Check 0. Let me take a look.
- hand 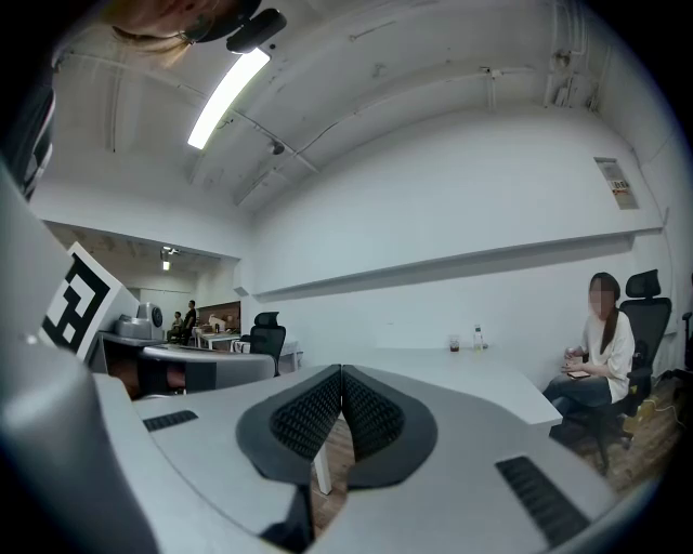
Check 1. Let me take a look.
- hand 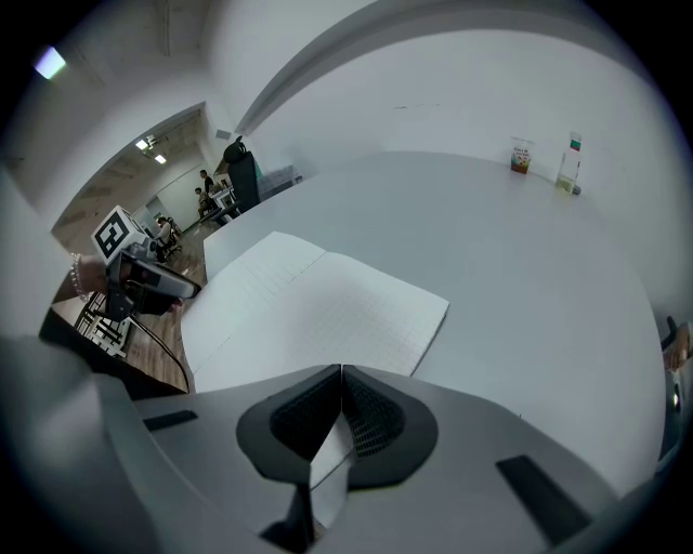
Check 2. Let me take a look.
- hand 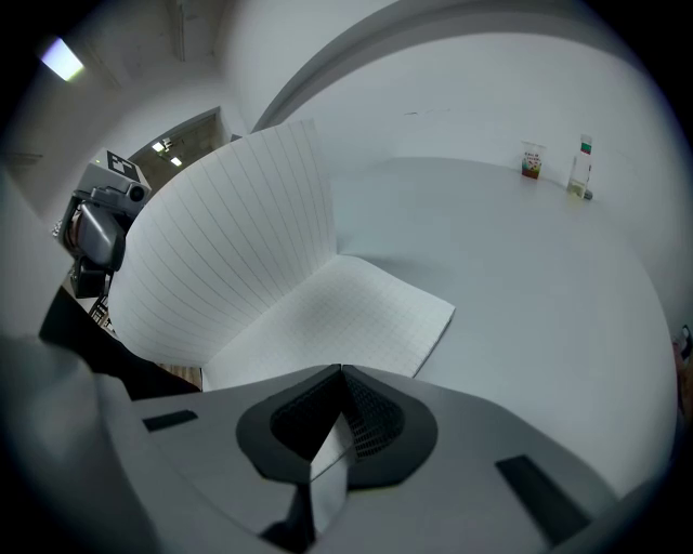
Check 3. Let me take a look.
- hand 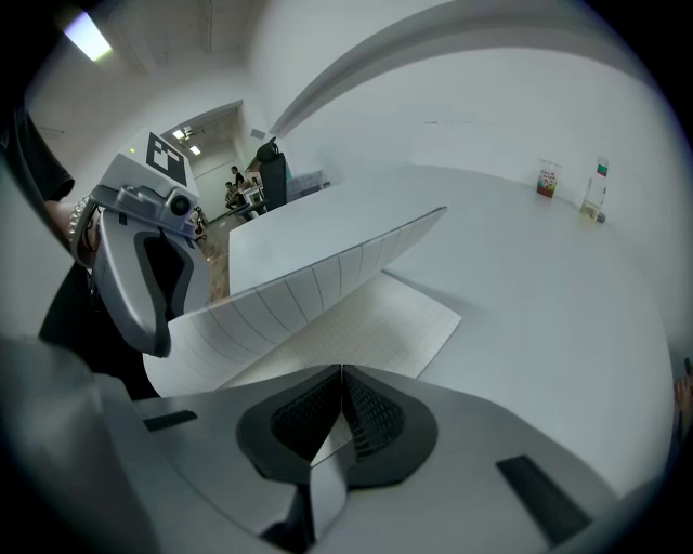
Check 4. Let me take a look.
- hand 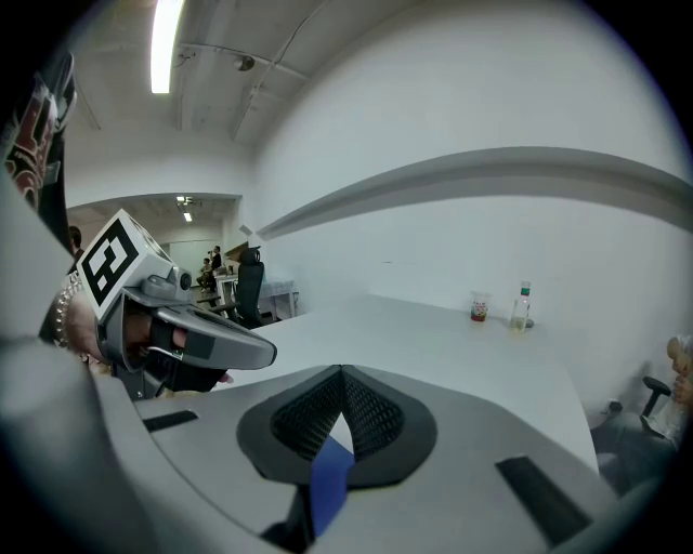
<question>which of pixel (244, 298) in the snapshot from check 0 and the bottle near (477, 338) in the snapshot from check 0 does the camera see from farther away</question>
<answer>Pixel (244, 298) in the snapshot from check 0.</answer>
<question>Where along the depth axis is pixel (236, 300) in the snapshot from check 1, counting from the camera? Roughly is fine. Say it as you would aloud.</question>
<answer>Nineteen centimetres.</answer>
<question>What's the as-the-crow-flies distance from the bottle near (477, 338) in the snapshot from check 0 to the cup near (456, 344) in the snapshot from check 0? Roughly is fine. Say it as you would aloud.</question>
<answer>Sixteen centimetres.</answer>
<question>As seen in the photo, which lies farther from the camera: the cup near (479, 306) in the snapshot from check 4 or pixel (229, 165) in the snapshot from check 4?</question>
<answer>Pixel (229, 165) in the snapshot from check 4.</answer>
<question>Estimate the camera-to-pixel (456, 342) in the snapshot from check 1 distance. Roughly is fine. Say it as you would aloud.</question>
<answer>Ten centimetres.</answer>
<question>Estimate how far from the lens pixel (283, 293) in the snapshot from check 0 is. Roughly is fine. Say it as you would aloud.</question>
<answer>Two hundred thirty-seven centimetres.</answer>
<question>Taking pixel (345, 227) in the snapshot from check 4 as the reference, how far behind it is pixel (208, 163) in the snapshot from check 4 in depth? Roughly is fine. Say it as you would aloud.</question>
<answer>Fifty-five centimetres.</answer>
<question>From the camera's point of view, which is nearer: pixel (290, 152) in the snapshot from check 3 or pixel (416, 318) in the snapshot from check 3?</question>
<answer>Pixel (416, 318) in the snapshot from check 3.</answer>
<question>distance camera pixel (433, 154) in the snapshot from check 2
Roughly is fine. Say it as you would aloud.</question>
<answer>Sixty-three centimetres.</answer>
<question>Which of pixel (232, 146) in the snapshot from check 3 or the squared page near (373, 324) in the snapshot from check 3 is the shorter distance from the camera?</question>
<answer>The squared page near (373, 324) in the snapshot from check 3.</answer>
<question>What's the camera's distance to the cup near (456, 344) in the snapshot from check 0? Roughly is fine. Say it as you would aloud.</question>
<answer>One hundred six centimetres.</answer>
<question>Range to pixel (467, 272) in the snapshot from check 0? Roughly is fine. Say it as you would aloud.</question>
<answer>One hundred sixteen centimetres.</answer>
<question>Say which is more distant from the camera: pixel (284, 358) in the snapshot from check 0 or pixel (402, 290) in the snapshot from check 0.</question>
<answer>Pixel (284, 358) in the snapshot from check 0.</answer>
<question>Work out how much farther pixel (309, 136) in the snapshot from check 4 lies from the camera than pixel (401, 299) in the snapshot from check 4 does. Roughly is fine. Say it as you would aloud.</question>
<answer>Eighteen centimetres.</answer>
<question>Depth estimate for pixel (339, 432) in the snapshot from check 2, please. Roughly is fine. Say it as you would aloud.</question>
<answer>Ten centimetres.</answer>
